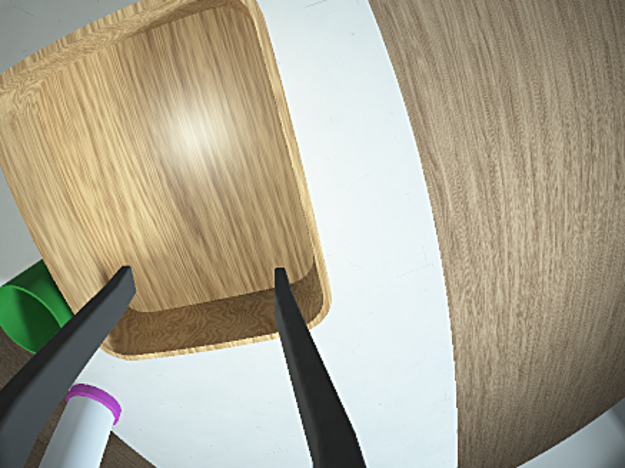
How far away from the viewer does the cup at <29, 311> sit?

29.7 cm, roughly.

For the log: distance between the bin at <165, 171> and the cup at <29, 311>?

About 23.1 cm, straight-line.

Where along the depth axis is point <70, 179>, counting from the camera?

Around 28.6 cm.

